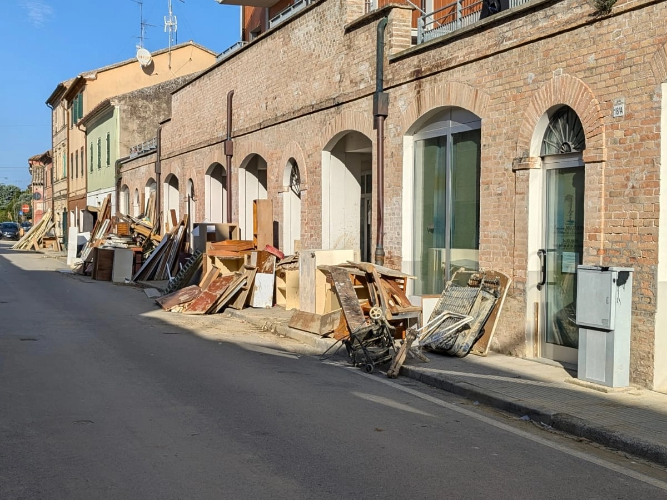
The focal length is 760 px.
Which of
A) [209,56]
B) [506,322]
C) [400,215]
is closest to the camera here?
[506,322]

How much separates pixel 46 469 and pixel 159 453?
0.81m

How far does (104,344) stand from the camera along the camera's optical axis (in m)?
11.1

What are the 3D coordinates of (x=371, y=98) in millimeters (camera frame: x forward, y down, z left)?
(14093, -2817, -705)

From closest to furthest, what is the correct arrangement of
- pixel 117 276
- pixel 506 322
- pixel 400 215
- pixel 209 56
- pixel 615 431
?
1. pixel 615 431
2. pixel 506 322
3. pixel 400 215
4. pixel 117 276
5. pixel 209 56

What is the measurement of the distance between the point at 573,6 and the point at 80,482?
7.76 meters

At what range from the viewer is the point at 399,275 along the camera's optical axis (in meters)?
11.6

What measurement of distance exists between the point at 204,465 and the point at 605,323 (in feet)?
15.5

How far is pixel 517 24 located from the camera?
10.3 m

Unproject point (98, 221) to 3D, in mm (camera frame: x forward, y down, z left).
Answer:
(32577, -1210, 10147)

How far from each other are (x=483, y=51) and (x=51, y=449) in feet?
26.4

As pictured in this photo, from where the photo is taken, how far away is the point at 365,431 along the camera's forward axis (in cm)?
659

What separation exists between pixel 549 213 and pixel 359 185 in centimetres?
714

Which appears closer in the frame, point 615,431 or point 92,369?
point 615,431

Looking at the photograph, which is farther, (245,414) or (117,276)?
(117,276)

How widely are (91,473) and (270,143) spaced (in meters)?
14.3

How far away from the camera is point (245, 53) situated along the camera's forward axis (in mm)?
20664

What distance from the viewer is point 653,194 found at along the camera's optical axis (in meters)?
8.21

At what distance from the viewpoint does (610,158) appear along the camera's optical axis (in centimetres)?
881

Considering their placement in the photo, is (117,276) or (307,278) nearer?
(307,278)

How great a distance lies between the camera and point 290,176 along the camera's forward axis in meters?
18.4

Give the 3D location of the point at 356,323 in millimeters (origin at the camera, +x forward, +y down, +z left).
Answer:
(10593, 1026, -313)

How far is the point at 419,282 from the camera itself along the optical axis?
13114 millimetres
